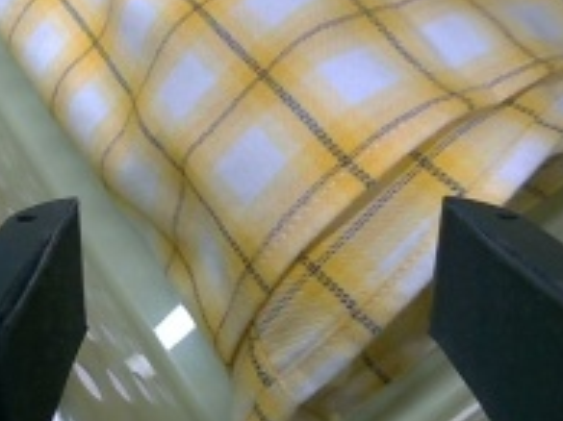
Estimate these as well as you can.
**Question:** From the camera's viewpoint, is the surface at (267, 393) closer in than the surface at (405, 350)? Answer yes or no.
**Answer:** yes

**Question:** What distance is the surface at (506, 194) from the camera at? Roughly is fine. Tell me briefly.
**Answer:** Depth: 13 cm.

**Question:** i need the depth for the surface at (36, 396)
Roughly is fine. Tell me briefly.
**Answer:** Estimated at 7 cm.

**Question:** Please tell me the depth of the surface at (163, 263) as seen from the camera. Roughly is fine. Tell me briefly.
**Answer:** Close to 17 cm.

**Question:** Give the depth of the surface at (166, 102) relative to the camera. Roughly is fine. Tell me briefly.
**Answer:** The depth is 15 cm.

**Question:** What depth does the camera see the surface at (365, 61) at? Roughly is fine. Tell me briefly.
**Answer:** Somewhere near 14 cm.

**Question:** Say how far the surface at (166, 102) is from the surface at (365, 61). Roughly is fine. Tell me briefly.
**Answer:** Straight line: 5 cm.

